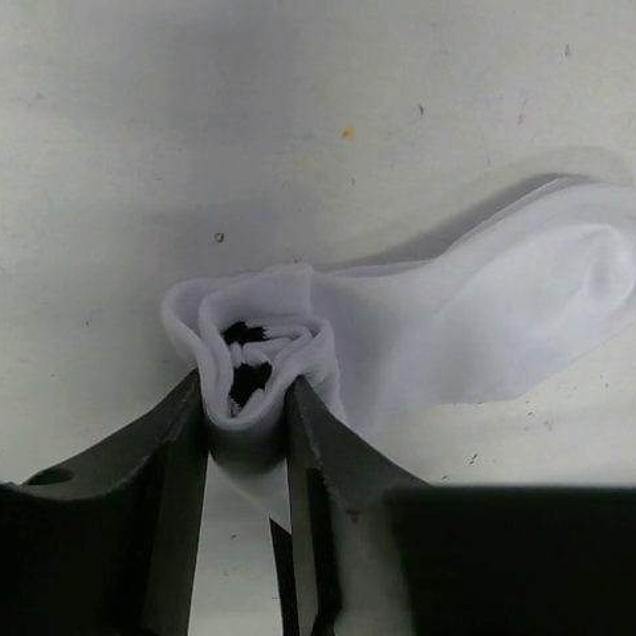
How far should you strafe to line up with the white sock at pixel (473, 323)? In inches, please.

Roughly 3.0 in to the right.

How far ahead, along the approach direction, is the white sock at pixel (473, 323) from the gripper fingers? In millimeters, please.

Roughly 33 mm ahead of the tips.

